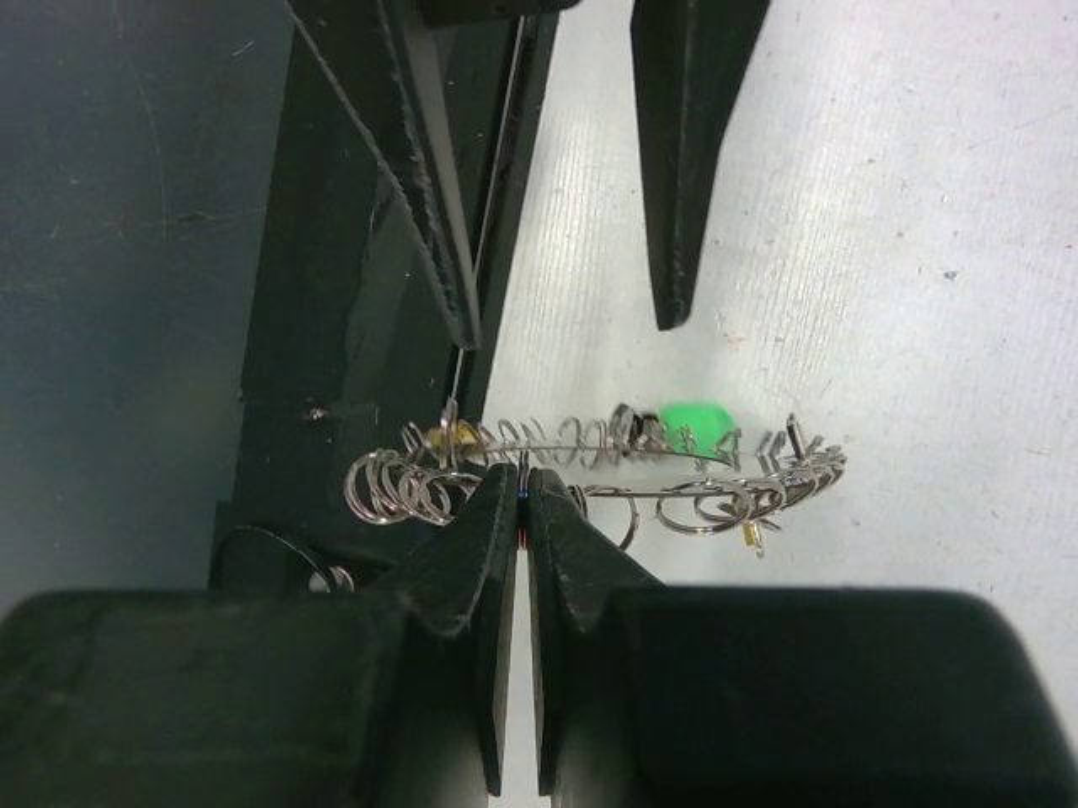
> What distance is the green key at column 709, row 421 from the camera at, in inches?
about 13.8 inches
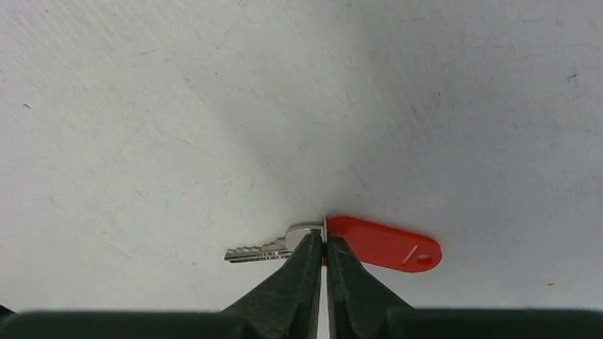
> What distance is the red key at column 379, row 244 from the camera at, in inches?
about 6.1 inches
